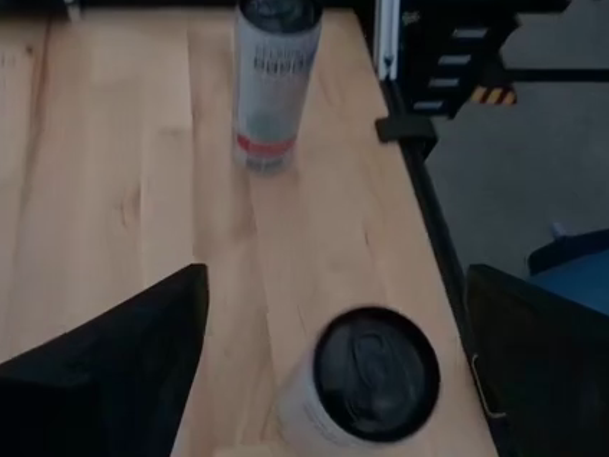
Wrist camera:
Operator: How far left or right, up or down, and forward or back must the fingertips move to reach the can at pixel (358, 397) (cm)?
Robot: 1.3 centimetres to the right, 7.7 centimetres down, 5.1 centimetres forward
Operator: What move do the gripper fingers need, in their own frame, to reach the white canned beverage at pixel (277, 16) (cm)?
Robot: 2.4 centimetres to the left, 6.9 centimetres up, 21.6 centimetres forward
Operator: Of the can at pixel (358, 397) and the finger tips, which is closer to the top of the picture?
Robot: the finger tips
